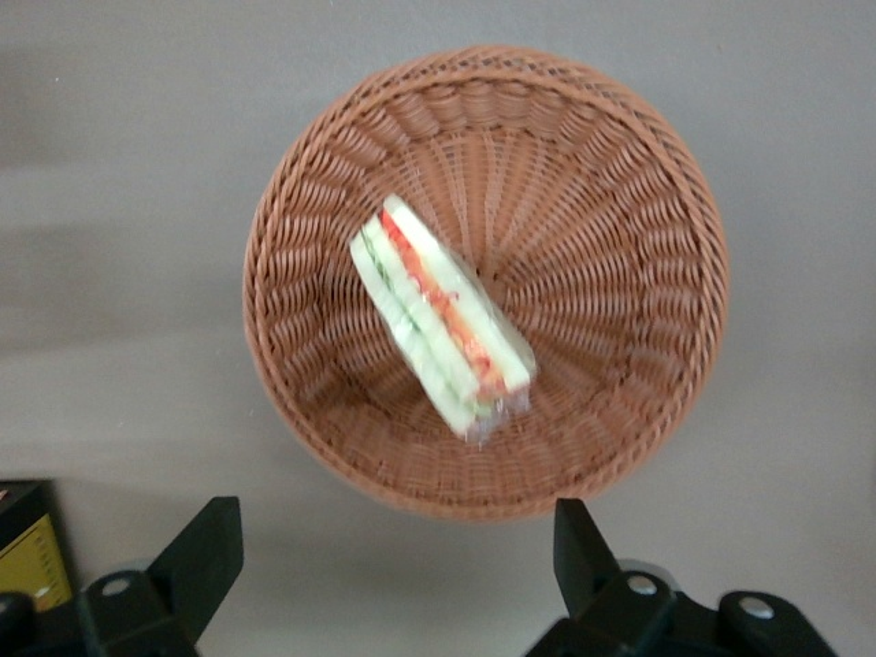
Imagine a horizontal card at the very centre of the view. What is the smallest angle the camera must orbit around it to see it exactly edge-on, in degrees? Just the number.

75

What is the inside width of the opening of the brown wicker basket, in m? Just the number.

0.273

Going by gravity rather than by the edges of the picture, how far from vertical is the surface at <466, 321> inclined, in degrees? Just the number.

46

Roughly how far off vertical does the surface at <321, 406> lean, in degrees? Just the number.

30

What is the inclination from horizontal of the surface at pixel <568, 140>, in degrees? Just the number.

61

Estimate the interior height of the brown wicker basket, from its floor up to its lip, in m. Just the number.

0.045

